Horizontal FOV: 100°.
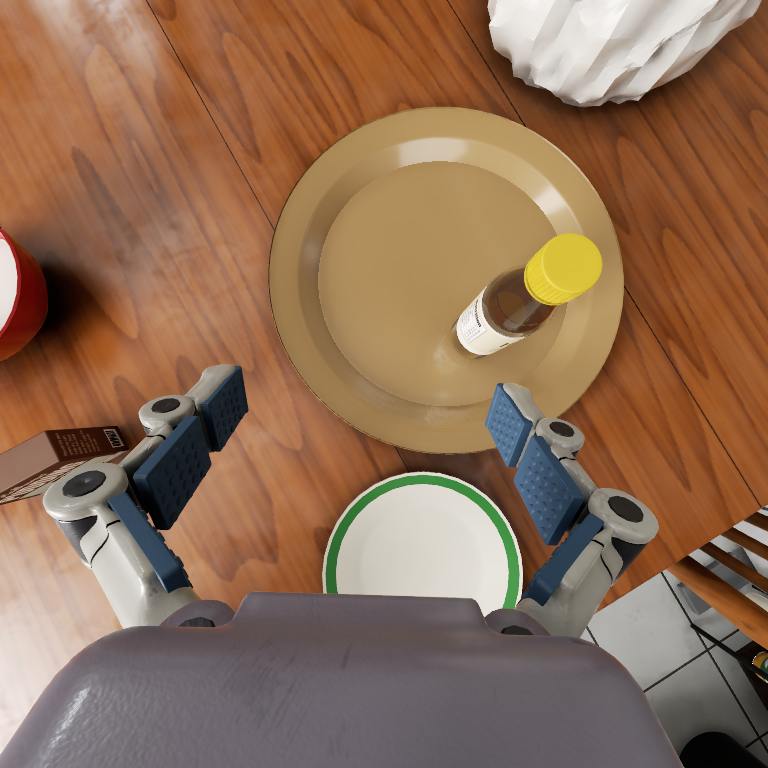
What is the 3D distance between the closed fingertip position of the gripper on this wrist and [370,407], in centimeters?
17.4

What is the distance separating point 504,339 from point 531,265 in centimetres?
7.0

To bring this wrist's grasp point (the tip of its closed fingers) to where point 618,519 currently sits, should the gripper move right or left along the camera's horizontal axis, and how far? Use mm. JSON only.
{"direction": "right", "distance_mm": 64}

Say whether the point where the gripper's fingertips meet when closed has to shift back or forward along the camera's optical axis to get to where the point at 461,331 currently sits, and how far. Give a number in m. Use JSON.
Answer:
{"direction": "forward", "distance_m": 0.148}

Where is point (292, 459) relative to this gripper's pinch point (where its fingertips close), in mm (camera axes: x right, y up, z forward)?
(-87, -71, 184)

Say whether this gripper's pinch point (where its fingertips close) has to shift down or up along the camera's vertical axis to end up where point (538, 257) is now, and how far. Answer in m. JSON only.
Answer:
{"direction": "up", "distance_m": 0.071}

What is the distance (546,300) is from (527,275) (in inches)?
0.68

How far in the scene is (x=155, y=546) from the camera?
65mm

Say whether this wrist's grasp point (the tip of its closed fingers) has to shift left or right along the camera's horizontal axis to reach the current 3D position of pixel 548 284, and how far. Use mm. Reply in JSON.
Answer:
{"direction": "right", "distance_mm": 90}

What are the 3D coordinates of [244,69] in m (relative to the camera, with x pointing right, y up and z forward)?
(-0.154, 0.348, 0.355)

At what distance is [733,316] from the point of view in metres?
0.347

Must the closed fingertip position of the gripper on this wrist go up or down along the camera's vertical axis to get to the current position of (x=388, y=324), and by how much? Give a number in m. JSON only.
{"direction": "up", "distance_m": 0.067}

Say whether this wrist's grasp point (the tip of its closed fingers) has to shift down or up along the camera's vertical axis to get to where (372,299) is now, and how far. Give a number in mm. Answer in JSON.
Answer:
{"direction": "up", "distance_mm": 93}

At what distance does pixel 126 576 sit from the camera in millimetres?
64

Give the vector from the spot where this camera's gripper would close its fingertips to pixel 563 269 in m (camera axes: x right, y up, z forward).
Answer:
(0.097, 0.063, 0.023)

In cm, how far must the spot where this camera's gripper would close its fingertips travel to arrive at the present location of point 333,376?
18.0

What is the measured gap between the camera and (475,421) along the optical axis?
31.5 cm

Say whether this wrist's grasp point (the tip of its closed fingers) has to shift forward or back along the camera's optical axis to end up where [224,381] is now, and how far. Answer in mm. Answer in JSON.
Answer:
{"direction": "back", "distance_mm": 20}

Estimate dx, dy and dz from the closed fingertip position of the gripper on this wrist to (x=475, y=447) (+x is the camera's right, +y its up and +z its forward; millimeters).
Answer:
(94, -56, 169)

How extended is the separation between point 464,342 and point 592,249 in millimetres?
136
